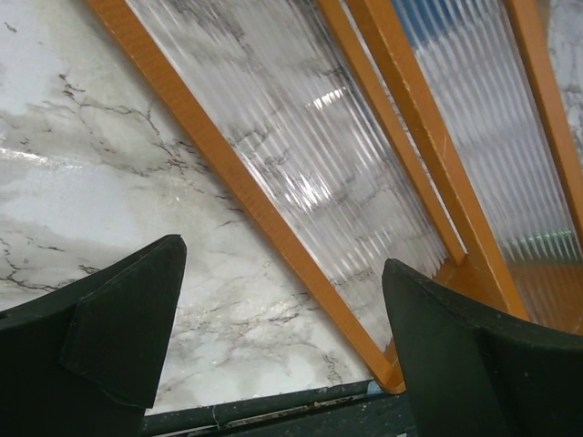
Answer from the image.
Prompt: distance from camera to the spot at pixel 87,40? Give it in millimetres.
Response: Roughly 226 millimetres.

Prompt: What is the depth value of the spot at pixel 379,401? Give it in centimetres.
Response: 38.9 centimetres, roughly.

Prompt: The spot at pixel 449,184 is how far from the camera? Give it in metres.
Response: I'd estimate 0.180 metres.

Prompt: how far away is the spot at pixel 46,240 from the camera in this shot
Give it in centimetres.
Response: Roughly 21.7 centimetres.

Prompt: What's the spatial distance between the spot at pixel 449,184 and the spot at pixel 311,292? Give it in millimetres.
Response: Straight line: 160 millimetres.

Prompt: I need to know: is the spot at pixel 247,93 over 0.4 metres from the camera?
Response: no

